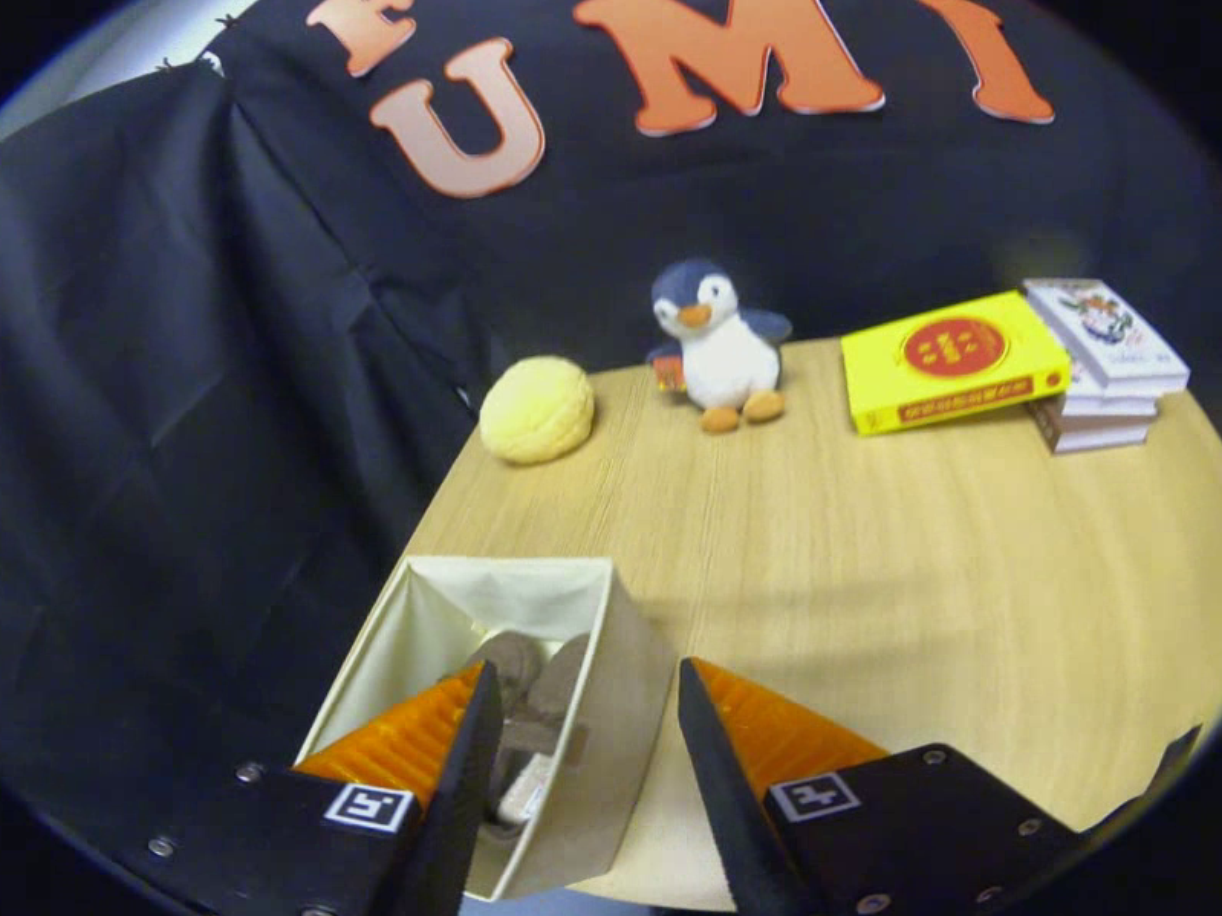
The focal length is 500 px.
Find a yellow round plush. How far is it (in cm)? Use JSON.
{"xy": [537, 410], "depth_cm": 63.9}
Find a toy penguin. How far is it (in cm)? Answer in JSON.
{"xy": [721, 344], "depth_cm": 55.0}
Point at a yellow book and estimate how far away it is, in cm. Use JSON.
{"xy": [952, 360], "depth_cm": 42.9}
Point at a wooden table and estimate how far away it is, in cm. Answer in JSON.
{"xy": [932, 569], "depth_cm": 35.7}
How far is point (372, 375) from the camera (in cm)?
98.3
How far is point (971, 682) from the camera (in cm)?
26.8
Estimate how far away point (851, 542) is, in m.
0.417
